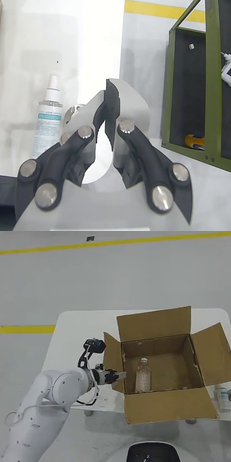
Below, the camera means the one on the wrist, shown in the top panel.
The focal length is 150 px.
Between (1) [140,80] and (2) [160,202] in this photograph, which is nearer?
(2) [160,202]

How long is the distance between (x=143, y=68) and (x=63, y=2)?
69.4 cm

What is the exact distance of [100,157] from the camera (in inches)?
10.60

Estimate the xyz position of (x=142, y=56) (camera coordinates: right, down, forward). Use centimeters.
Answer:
(16.1, -35.7, 91.3)

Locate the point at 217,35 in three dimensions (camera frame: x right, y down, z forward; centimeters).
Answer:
(33.1, -25.4, 46.6)

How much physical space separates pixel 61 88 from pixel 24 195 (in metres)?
0.227

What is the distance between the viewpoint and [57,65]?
269 mm

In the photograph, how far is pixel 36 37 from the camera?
267mm

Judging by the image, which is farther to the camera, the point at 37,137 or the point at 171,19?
the point at 171,19

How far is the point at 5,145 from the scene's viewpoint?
10.06 inches

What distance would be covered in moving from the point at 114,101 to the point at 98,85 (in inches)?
6.97

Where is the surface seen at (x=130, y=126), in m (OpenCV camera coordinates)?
(0.007, 0.006, 0.088)

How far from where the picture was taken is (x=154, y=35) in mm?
927

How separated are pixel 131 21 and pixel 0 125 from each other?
3.115 feet

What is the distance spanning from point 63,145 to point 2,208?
74.3cm

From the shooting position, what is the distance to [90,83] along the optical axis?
27.2cm

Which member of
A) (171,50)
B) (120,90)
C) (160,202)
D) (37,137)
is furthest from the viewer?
(171,50)

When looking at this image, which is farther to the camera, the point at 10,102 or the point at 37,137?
the point at 10,102

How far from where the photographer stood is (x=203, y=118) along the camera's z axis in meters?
0.810

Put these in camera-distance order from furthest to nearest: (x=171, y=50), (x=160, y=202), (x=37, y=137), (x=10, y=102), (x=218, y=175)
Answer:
(x=218, y=175) > (x=171, y=50) > (x=10, y=102) > (x=37, y=137) > (x=160, y=202)

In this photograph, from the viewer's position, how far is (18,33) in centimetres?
26.3

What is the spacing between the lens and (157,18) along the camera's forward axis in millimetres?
934

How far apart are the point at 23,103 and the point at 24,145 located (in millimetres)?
73
